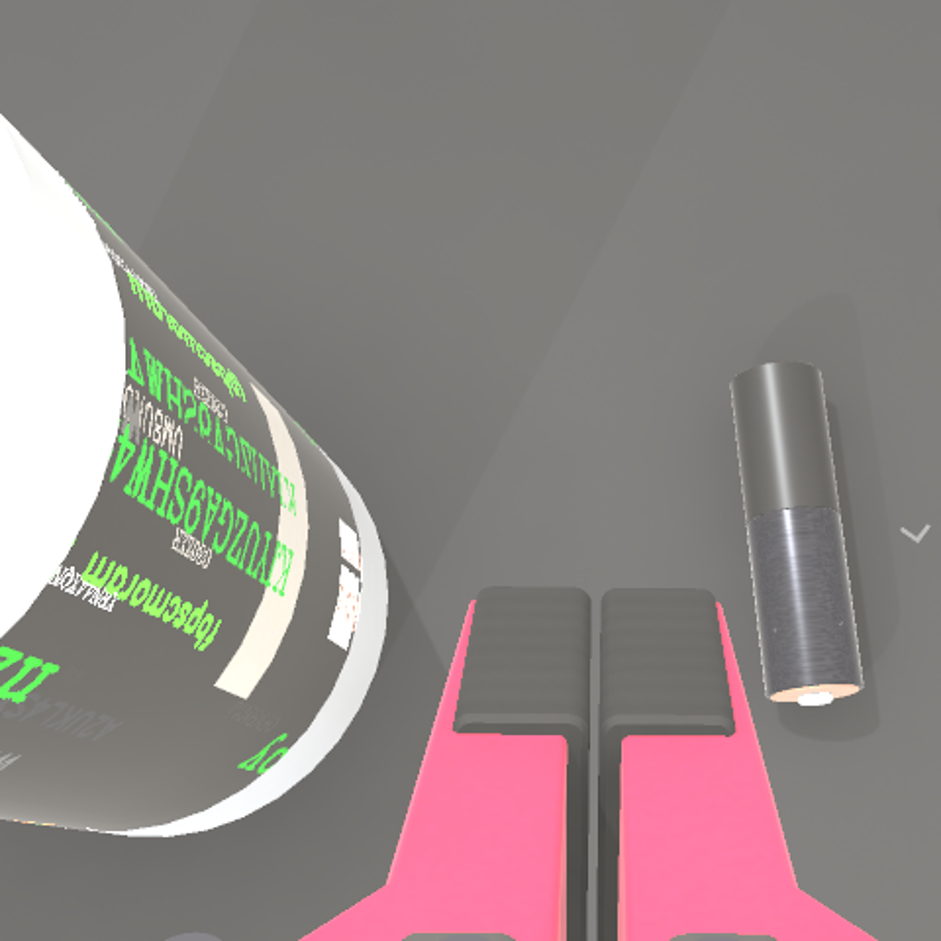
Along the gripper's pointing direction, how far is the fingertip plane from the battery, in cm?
Along the gripper's pointing direction, the battery lies ahead of the fingertips by 7.6 centimetres.
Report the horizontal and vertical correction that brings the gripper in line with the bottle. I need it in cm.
For the TCP to aim directly at the bottle, the required in-plane correction is 4.8 centimetres left and 2.2 centimetres up.
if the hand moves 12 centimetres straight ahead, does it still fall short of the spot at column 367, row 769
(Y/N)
N.
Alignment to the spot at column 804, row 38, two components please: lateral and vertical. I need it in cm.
To line the gripper up with the spot at column 804, row 38, it should move 3.6 centimetres right and 4.5 centimetres up.
